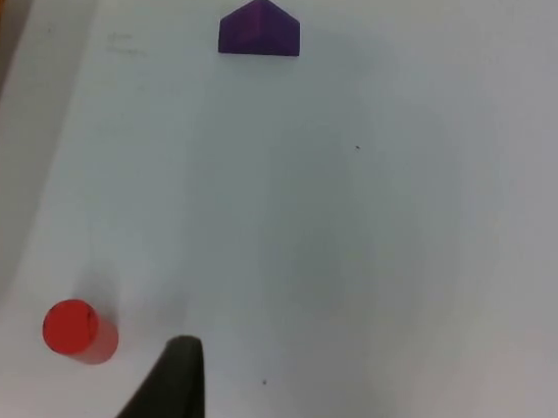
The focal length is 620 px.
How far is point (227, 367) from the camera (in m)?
0.376
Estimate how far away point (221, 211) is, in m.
0.412
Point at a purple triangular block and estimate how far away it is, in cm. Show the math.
Position in the image: (259, 28)
Edge pixels: (219, 24), (299, 28)
Span in pixels = sqrt((299 - 219)^2 + (28 - 24)^2) = 80 px
Actual span ≈ 5.9 cm
Distance = focal length * actual span / span in pixels = 620 * 5.9 / 80 = 45.7 cm
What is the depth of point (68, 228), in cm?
40.8
